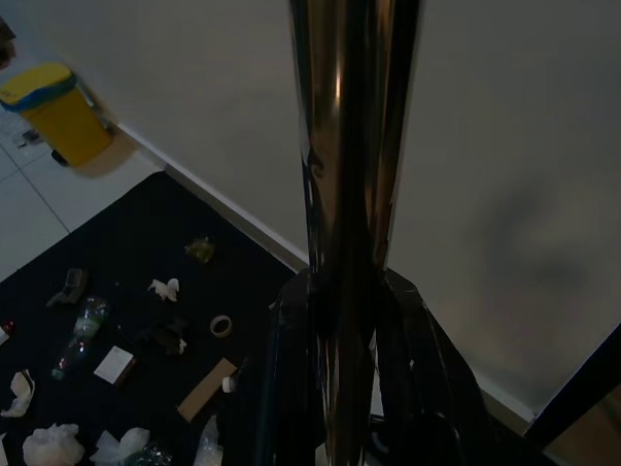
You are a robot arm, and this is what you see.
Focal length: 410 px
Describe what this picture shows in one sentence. A dim view past a shiny metallic pole-like part and dark gripper hardware, with bottles, crumpled plastic, a tape ring and other small items scattered on a black mat beside a pale wall, and a yellow bin on the tiles at the upper left.
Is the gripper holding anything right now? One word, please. Unclear
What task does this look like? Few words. Possibly picking up scattered litter
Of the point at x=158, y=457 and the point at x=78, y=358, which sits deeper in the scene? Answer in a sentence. The point at x=78, y=358 is the more distant one.
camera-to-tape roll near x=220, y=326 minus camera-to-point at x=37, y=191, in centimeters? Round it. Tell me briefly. Estimated -36 centimeters.
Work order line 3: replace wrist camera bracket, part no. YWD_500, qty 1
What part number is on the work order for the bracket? YWD_500
